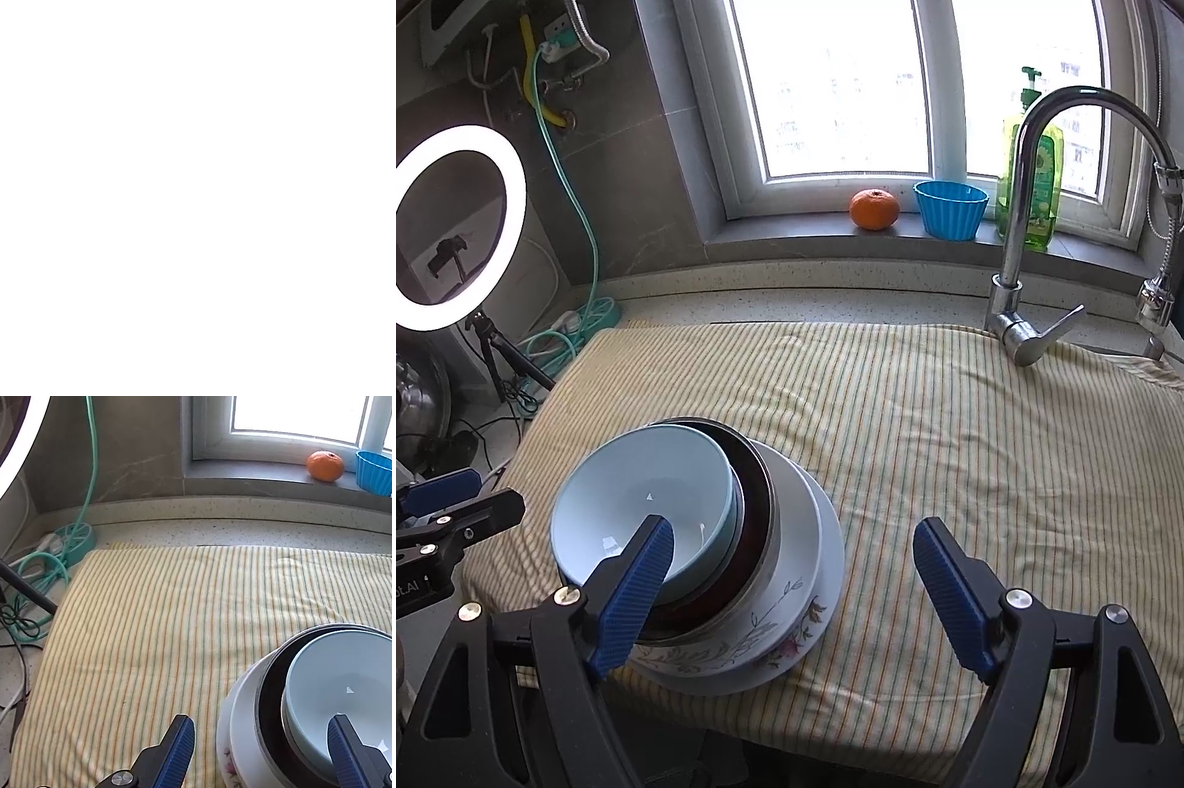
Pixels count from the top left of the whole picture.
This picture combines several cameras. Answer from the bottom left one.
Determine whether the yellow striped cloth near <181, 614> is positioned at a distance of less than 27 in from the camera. yep
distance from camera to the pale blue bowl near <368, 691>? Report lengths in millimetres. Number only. 166
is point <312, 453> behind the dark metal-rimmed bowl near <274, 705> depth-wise yep
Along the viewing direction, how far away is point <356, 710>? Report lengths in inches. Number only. 6.3
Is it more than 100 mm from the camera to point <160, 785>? nope
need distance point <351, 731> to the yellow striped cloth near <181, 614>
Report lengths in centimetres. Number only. 28.6
